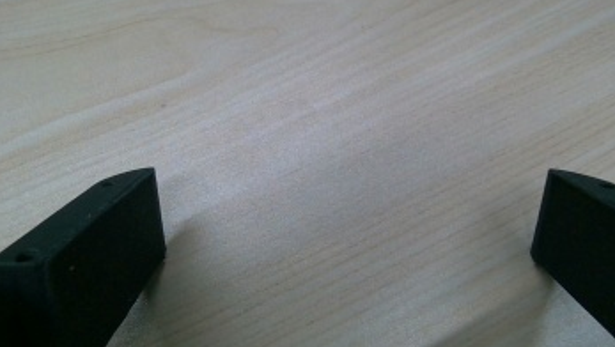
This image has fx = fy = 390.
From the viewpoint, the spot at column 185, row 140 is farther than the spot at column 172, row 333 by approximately 29 mm.
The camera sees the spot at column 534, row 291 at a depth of 123 mm.
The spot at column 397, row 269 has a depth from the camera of 127 mm.
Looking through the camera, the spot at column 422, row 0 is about 180 mm away.
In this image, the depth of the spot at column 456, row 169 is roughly 142 mm.
